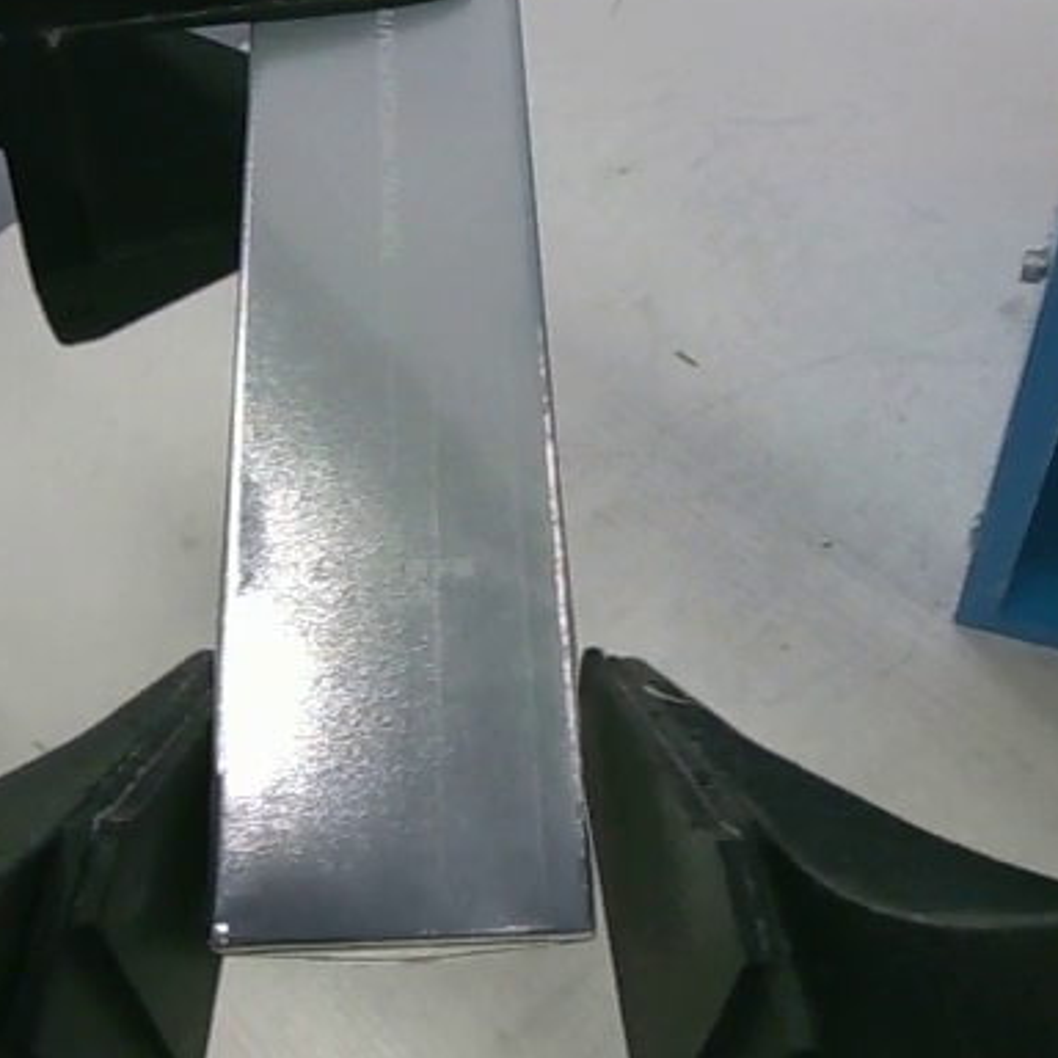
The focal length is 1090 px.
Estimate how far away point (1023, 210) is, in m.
0.450
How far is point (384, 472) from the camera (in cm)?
13.0
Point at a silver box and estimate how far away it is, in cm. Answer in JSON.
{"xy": [400, 764], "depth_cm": 11.5}
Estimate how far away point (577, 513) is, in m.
0.438
